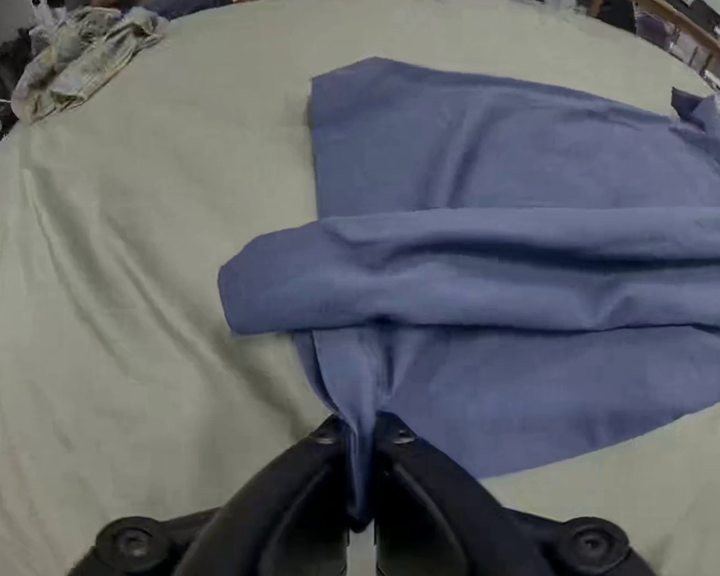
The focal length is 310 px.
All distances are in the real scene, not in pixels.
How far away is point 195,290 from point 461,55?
0.331m

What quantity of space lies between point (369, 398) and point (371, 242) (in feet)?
0.221

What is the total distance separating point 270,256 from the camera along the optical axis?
14.3 centimetres

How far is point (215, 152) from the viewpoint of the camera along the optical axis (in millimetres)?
196

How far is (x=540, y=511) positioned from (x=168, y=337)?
19.6 cm

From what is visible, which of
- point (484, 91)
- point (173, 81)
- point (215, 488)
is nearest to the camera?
point (215, 488)

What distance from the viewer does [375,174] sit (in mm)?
175

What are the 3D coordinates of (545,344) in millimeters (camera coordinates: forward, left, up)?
(134, -90, -28)

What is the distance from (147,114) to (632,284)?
422mm

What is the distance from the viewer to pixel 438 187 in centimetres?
16.7

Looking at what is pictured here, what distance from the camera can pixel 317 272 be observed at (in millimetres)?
138

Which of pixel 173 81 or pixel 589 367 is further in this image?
pixel 173 81

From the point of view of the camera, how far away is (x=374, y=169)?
17.7cm

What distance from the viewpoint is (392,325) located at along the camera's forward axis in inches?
5.39

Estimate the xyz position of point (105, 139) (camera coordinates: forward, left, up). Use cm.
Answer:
(22.7, 26.2, 15.0)

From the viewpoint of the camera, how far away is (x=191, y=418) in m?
0.121

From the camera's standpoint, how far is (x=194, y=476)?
11.0 cm

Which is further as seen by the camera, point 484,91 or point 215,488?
point 484,91

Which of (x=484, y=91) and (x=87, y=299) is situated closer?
(x=87, y=299)

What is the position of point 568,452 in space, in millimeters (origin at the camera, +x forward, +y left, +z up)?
(113, -97, -78)

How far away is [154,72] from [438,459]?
19.78 inches

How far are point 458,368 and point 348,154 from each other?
0.454 ft

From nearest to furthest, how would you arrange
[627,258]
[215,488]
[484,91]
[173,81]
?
[215,488]
[627,258]
[484,91]
[173,81]
